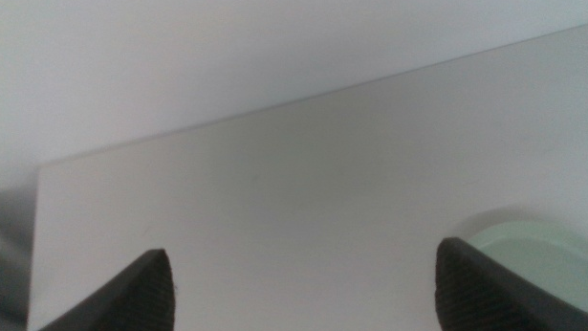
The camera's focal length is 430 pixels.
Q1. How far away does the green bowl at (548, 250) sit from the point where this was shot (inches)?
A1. 19.8 in.

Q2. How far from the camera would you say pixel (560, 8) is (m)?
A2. 0.644 m.

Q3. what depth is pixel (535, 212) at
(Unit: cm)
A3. 52.9 cm.

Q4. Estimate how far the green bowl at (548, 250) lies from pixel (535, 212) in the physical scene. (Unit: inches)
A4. 1.9 in.

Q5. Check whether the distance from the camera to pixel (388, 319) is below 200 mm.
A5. Nope.

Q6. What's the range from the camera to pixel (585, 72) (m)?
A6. 0.658 m.

